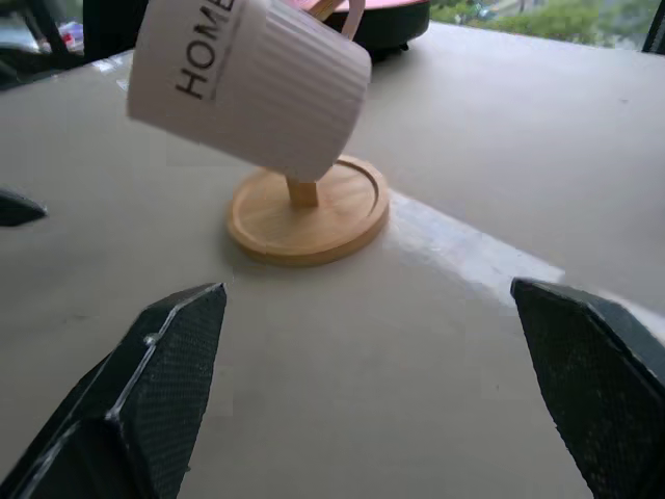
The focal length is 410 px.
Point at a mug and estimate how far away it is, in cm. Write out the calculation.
Position in the image: (247, 78)
Opposite edges: (140, 33), (357, 116)
Apparent size = sqrt((357 - 140)^2 + (116 - 33)^2) = 232 px
Physical size: about 10.1 cm
Depth = focal length * physical size / apparent size = 410 * 10.1 / 232 = 17.8 cm
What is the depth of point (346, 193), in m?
0.287
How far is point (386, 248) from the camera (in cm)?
26.4
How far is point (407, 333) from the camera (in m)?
0.210
